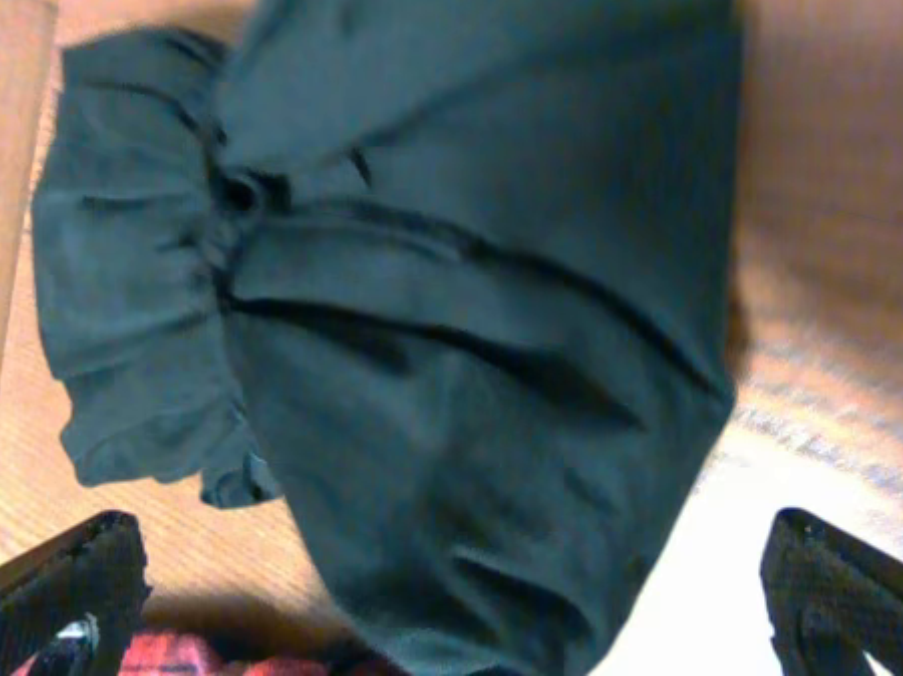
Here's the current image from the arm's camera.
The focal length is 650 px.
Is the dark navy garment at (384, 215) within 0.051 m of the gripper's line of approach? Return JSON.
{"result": true}
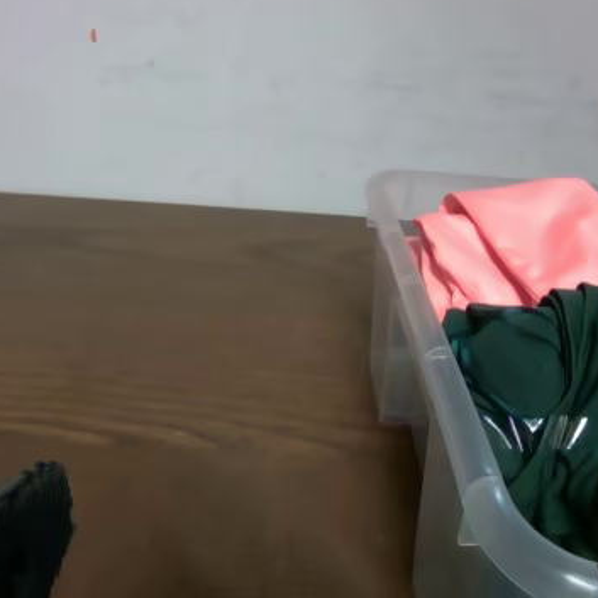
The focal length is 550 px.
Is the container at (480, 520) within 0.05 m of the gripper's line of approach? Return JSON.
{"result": false}
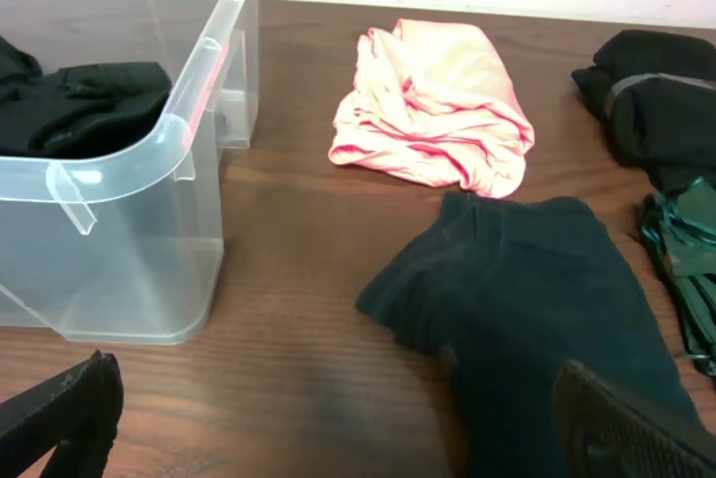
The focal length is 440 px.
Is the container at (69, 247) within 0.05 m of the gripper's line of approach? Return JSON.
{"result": false}
